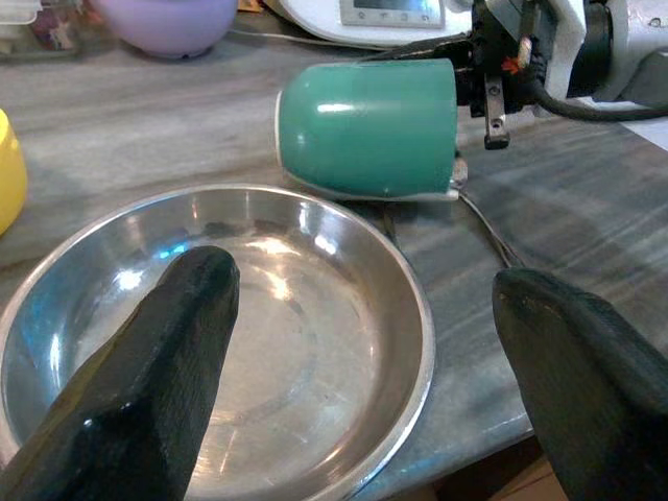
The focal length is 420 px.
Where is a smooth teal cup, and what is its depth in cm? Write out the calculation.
Location: (367, 129)
Edges: (276, 129), (455, 129)
Apparent span = 455 - 276 = 179 px
Physical span: about 9.7 cm
Distance = focal length * physical span / apparent span = 420 * 9.7 / 179 = 22.8 cm
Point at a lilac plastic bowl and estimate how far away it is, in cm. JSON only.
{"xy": [168, 28], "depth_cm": 37.2}
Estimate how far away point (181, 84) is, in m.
0.376
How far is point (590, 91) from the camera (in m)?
0.224
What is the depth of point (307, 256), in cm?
22.4
